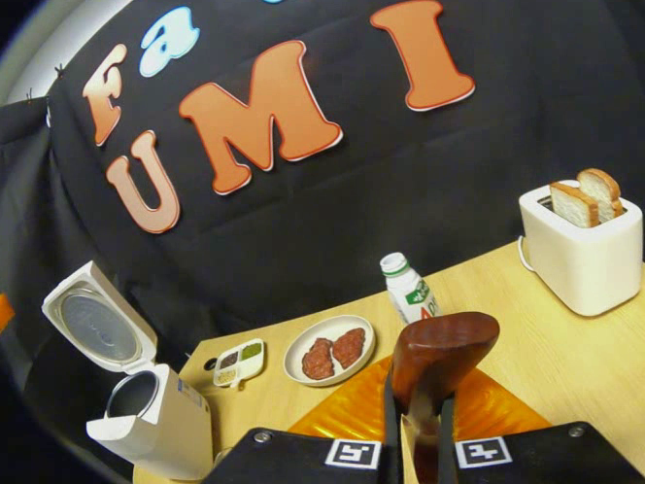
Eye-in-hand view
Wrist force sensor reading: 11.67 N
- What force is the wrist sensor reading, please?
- 11.67 N
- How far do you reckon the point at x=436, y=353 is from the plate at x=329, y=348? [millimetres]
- The distance separating the point at x=436, y=353 and the plate at x=329, y=348 is roughly 546 millimeters.
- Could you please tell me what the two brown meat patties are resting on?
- The two brown patties are on a round, pale plate.
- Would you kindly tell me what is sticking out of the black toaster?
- The toaster is actually white; slices of bread are sticking out of it.
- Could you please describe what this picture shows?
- A gripper holds a dark brown wooden object over a light wooden table with a toaster, a bottle, a plate of patties, a small sectioned dish and an open white appliance, in front of a black curtain with large letters on it.
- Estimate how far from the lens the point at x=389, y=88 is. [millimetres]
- From the lens, the point at x=389, y=88 is about 572 millimeters away.
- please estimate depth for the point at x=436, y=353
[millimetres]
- The point at x=436, y=353 is at a depth of 76 millimeters.
